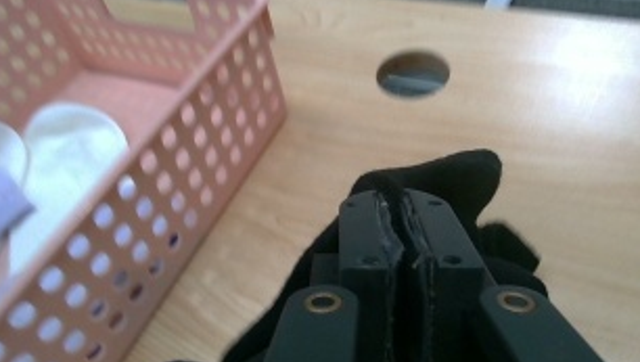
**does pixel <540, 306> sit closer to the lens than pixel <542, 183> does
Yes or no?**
yes

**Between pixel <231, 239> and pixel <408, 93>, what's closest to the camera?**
pixel <231, 239>

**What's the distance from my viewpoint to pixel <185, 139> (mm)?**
218

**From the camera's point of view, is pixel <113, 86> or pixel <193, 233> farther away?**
pixel <113, 86>

